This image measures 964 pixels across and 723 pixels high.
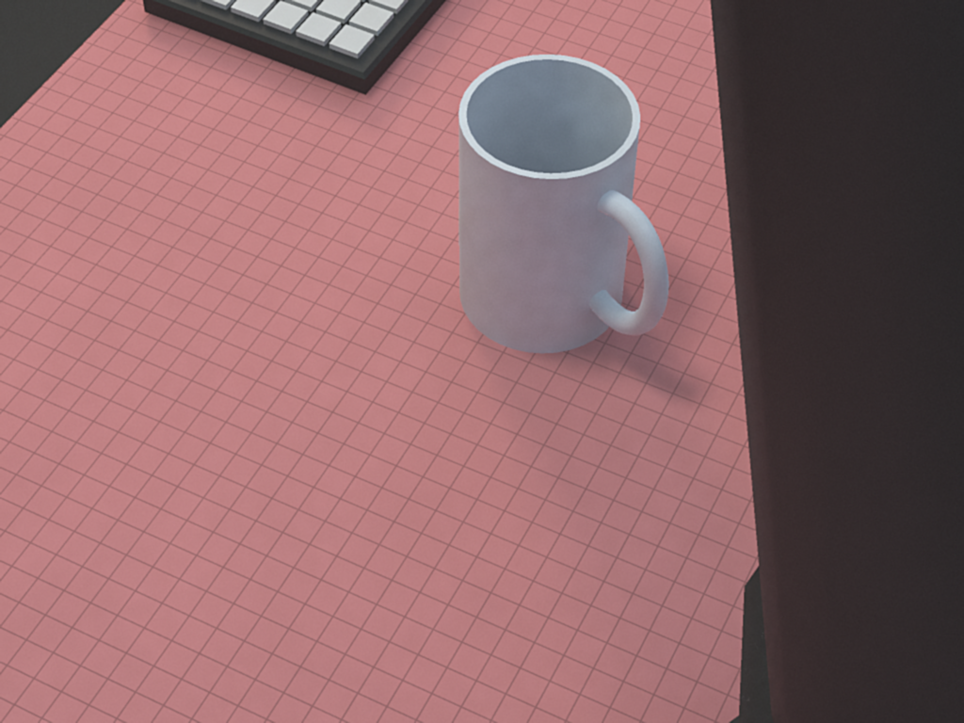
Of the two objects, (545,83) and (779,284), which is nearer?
(779,284)

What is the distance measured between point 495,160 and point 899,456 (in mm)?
360

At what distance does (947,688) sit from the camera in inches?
17.15

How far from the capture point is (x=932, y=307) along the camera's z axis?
1.092ft

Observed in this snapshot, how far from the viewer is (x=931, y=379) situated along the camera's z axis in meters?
0.348

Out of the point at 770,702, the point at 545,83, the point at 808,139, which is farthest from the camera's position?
the point at 545,83

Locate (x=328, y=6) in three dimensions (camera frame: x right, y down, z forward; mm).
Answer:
(-76, -177, 900)

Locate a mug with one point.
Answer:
(552, 223)

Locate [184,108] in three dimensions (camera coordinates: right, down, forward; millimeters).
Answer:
(-144, -122, 876)

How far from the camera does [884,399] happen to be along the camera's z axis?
0.356 meters

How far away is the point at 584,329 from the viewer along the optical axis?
0.775m

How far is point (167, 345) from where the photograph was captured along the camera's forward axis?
78.2cm

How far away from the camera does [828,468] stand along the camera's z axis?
0.382m

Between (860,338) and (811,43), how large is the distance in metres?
0.071

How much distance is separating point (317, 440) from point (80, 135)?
219 millimetres

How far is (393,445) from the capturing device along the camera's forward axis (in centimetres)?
74.8

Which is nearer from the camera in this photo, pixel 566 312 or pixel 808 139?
pixel 808 139

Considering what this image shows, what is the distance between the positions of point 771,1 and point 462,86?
0.598 metres
